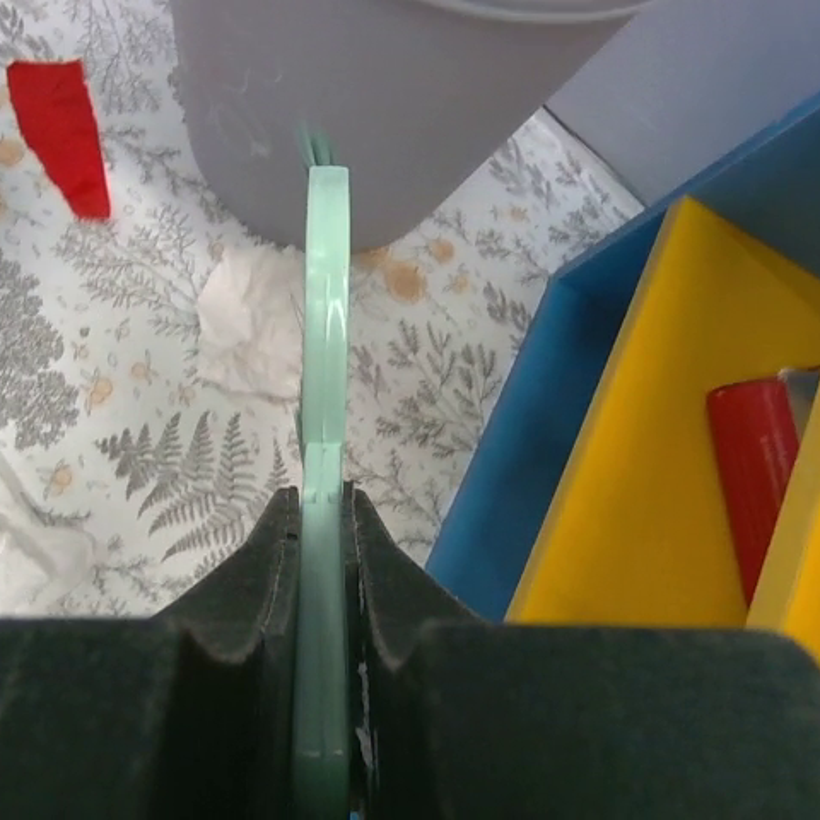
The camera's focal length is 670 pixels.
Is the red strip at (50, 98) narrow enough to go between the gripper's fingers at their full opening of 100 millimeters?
yep

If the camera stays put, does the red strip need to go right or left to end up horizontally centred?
right

